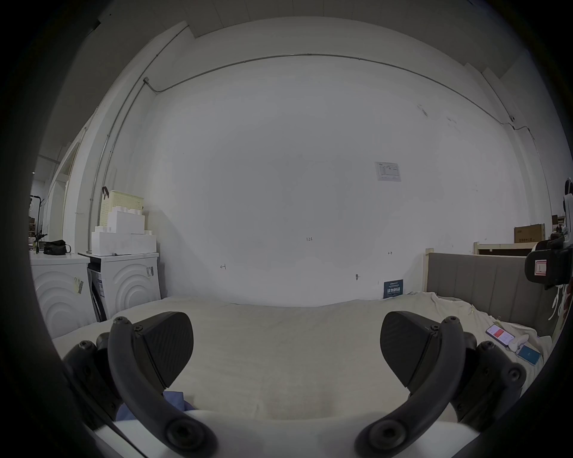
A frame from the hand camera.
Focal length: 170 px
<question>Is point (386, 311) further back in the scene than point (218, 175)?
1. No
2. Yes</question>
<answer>1</answer>
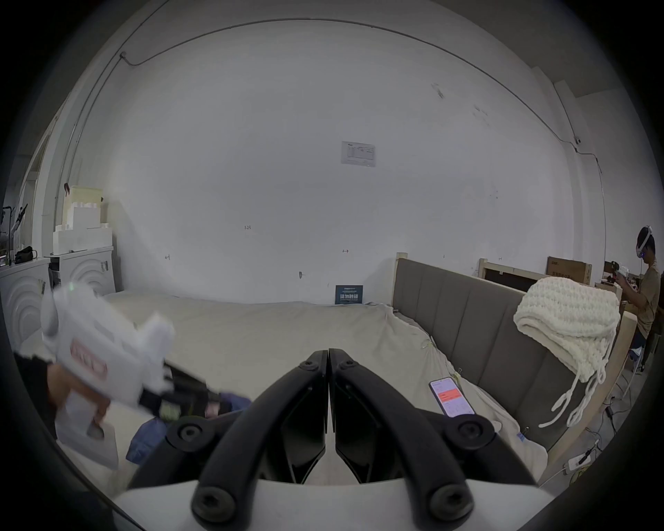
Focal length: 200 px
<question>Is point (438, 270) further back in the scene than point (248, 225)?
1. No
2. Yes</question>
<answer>1</answer>
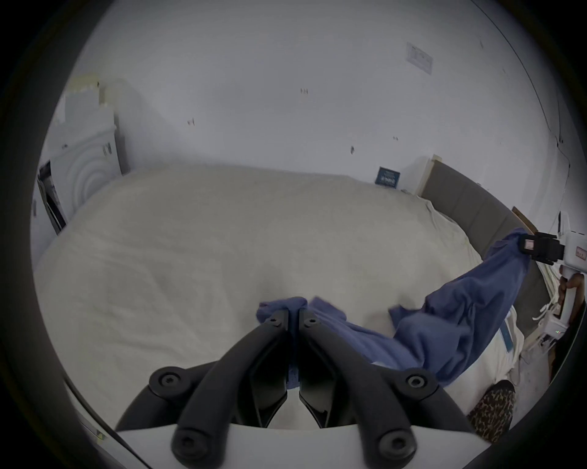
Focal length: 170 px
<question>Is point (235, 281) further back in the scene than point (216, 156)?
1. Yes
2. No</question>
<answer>2</answer>
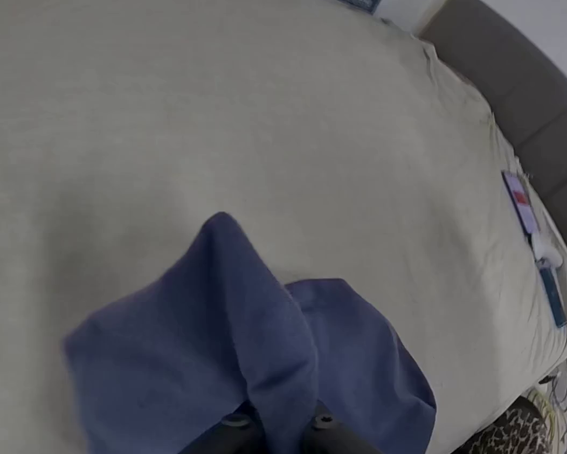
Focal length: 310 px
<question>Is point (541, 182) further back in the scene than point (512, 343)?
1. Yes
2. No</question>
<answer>1</answer>
